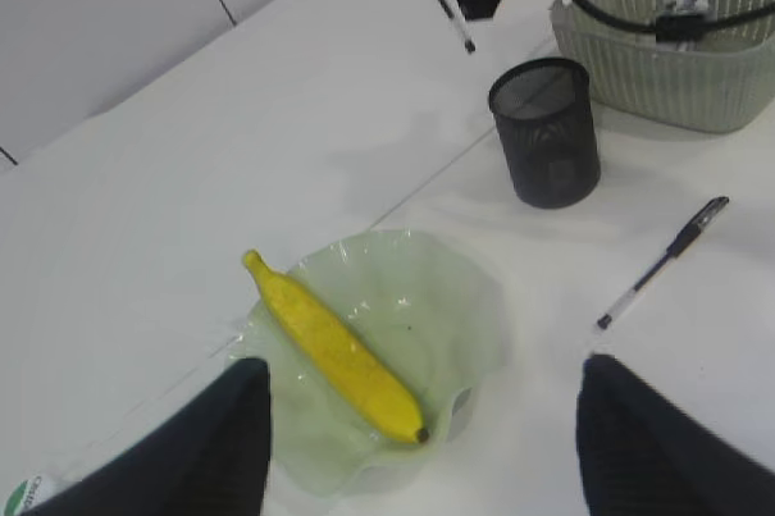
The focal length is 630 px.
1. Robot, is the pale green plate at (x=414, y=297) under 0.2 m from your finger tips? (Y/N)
N
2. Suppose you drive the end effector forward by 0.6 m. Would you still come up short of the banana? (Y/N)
N
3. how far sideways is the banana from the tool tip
0.041 m left, approximately.
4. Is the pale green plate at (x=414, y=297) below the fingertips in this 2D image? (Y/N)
N.
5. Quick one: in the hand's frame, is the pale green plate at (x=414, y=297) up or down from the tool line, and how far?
Shift 0.171 m down.
